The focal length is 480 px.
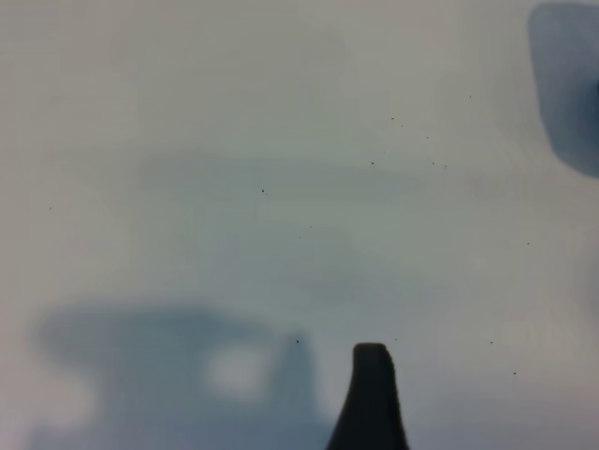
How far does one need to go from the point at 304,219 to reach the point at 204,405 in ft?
0.40

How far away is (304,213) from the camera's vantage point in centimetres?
30.7

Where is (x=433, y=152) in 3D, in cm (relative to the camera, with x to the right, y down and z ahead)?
(9.1, -4.3, 34.3)

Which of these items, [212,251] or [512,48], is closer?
[212,251]

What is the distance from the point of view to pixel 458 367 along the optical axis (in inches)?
10.85

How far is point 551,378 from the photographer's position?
0.911 ft

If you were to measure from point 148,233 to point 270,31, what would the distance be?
0.623 feet

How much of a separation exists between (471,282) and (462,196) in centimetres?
6.1

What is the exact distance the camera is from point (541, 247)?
318 millimetres

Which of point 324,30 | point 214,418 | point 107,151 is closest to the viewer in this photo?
point 214,418

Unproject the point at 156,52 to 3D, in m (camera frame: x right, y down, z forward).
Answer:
(-0.108, -0.117, 0.353)

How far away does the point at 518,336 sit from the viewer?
11.34 inches

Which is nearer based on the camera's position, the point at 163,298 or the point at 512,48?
the point at 163,298

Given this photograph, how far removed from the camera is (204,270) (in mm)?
282

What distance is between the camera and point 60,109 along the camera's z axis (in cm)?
32.1

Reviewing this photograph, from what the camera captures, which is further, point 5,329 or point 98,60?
point 98,60

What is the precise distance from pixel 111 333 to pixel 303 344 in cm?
10.4

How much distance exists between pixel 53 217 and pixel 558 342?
306mm

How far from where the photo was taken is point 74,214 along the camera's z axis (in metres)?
0.29

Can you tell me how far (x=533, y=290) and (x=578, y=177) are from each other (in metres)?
0.10

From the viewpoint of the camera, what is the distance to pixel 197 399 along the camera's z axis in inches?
9.96

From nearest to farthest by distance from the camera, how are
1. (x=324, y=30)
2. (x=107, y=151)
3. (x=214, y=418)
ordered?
1. (x=214, y=418)
2. (x=107, y=151)
3. (x=324, y=30)

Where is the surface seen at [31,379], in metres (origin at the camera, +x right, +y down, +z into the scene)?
(-0.140, 0.085, 0.249)
